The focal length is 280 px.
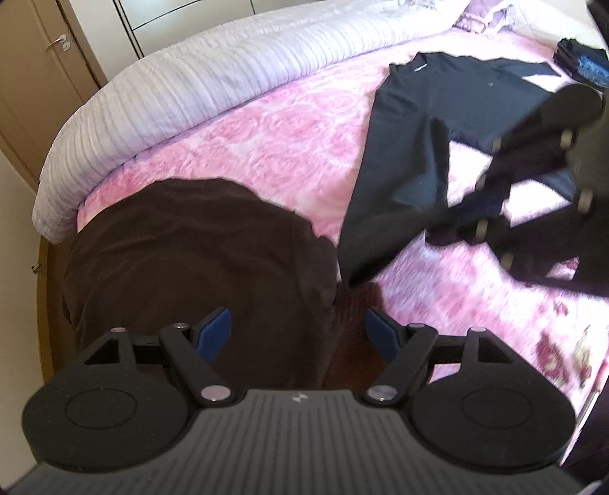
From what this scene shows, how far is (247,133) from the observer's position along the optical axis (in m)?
0.542

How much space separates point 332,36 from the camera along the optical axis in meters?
0.614

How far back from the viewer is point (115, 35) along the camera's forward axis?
1.127m

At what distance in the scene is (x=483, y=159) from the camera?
0.400 meters

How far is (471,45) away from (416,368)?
1230 mm

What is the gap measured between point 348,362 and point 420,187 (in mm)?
265

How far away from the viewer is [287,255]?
1.090 feet

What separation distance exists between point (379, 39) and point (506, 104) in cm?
42.3

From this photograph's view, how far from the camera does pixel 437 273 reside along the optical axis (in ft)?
0.993

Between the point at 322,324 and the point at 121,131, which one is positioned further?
the point at 121,131

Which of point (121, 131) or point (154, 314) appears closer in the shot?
point (154, 314)

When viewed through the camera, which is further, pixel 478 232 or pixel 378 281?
pixel 378 281

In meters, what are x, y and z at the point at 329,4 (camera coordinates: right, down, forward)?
(0.124, -1.008, 0.859)

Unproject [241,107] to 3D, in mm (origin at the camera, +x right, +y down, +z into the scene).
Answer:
(-137, -333, 610)

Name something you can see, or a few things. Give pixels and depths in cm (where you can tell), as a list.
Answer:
- striped white duvet (228, 84): 56.3 cm
- wooden door (34, 76)
- dark brown garment (198, 259): 34.3 cm
- pink floral bedspread (267, 145): 50.7 cm

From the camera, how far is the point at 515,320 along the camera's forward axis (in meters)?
0.247

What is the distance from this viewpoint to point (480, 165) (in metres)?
0.393

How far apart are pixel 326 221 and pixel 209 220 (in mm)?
162
